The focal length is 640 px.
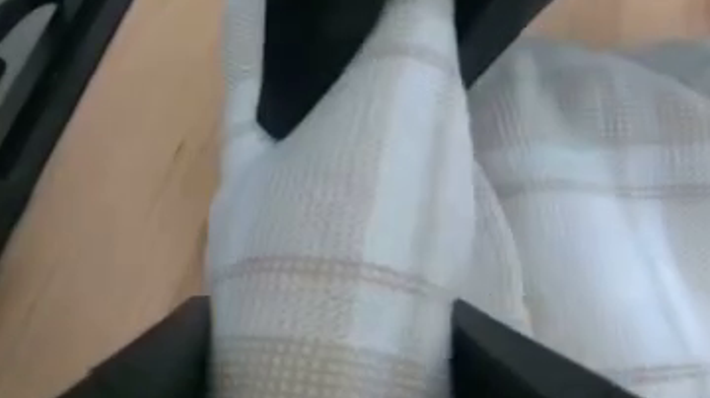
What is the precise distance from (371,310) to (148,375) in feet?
0.10

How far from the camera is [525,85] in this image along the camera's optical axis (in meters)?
0.17

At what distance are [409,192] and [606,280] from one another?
0.08m

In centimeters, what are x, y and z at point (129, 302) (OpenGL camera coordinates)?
(-5.3, -2.4, -14.6)

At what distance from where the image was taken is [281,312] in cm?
8.6

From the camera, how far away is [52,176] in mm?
155

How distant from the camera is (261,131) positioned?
108 millimetres

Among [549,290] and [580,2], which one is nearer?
[549,290]

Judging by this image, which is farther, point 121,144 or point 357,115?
point 121,144

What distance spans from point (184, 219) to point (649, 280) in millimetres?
111

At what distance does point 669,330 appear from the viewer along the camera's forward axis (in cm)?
15.1

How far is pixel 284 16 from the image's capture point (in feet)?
0.33

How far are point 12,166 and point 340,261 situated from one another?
4.24 inches

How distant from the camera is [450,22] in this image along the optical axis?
0.11 metres

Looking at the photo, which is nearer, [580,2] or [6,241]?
[6,241]

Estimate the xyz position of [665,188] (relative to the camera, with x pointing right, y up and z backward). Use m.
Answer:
(0.076, 0.003, -0.170)

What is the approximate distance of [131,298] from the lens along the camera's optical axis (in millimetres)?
146

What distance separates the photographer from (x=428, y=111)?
101 millimetres

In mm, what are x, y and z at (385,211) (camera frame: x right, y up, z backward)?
(4, -2, -93)

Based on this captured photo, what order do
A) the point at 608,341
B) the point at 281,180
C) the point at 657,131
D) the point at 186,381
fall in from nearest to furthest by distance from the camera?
the point at 186,381, the point at 281,180, the point at 608,341, the point at 657,131

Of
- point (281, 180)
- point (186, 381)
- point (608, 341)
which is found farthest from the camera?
point (608, 341)

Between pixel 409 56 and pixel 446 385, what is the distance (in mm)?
50

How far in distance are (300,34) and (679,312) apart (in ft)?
0.36
